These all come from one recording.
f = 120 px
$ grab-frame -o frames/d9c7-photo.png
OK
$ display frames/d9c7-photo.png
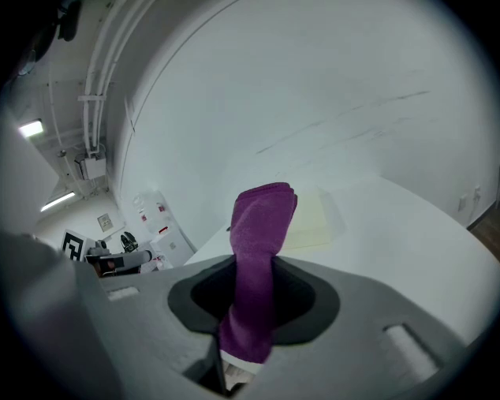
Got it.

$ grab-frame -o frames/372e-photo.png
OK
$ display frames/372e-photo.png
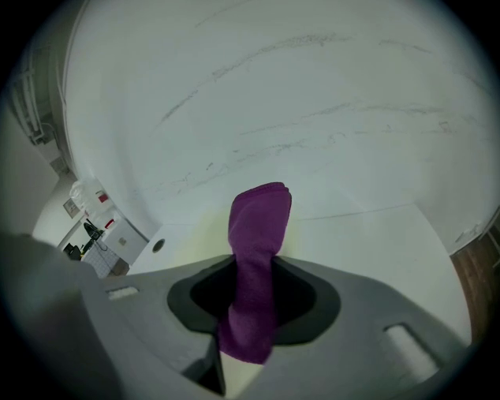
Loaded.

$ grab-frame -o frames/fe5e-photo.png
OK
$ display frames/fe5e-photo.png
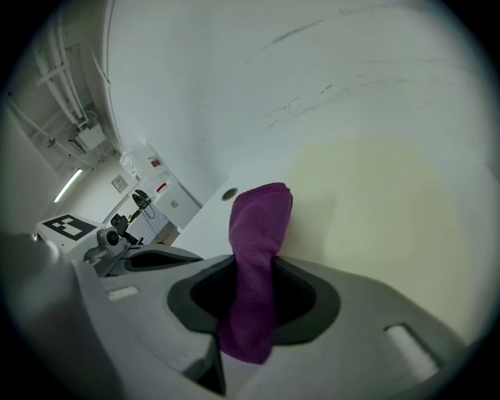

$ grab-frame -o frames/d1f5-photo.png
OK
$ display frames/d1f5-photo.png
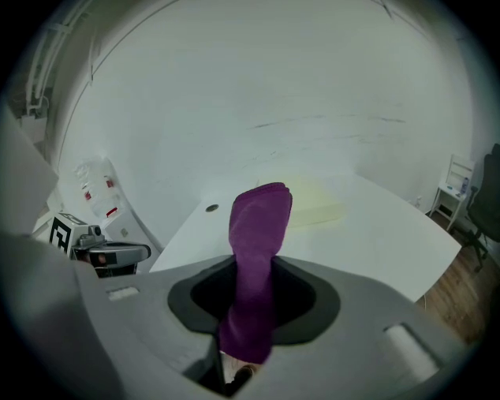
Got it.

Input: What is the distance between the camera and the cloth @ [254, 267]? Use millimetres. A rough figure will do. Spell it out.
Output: ninety-five millimetres
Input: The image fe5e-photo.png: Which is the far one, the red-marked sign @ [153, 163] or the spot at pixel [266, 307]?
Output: the red-marked sign @ [153, 163]
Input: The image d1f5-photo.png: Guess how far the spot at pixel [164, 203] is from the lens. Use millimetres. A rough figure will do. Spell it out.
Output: seven hundred twelve millimetres
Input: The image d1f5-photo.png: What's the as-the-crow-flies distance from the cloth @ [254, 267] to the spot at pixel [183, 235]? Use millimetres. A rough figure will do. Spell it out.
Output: four hundred twenty-five millimetres
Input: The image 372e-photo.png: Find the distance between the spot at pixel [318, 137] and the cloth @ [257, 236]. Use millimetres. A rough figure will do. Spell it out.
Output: one hundred sixty-eight millimetres
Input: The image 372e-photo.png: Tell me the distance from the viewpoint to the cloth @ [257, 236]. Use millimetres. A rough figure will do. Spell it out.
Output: one hundred four millimetres
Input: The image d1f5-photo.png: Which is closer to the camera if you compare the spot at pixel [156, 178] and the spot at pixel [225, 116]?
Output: the spot at pixel [225, 116]
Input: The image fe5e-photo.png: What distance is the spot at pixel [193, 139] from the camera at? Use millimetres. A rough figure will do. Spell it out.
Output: four hundred eighty millimetres
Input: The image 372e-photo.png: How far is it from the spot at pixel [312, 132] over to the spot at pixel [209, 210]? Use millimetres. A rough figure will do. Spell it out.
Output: three hundred ten millimetres
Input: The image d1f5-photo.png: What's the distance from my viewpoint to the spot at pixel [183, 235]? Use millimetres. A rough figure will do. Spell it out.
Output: four hundred nineteen millimetres
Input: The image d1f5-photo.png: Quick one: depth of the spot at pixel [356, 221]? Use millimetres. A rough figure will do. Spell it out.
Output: two hundred eighty-one millimetres
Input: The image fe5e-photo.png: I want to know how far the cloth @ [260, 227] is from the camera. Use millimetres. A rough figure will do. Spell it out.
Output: one hundred six millimetres
